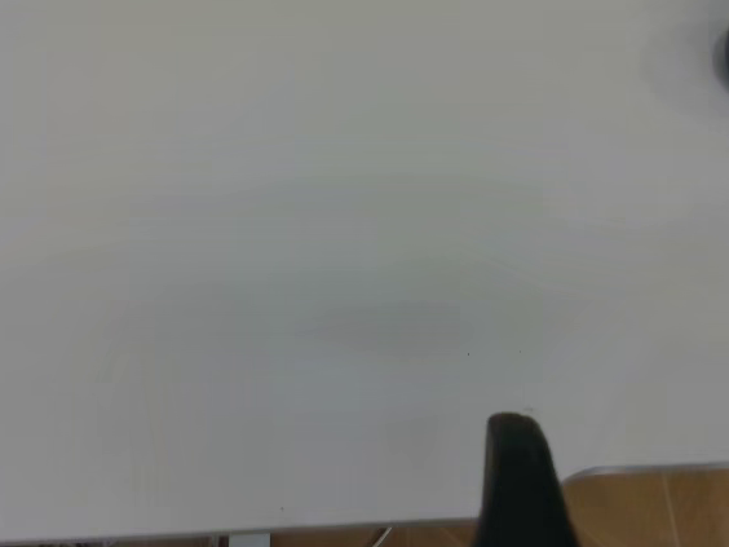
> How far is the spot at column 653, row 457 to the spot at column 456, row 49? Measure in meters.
0.315 m
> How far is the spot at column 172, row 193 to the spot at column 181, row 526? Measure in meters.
0.218 m
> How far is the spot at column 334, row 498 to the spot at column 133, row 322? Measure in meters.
0.167 m
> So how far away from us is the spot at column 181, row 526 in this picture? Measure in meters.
0.445 m
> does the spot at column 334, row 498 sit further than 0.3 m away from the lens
Yes
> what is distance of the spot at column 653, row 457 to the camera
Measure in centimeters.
45.2 cm
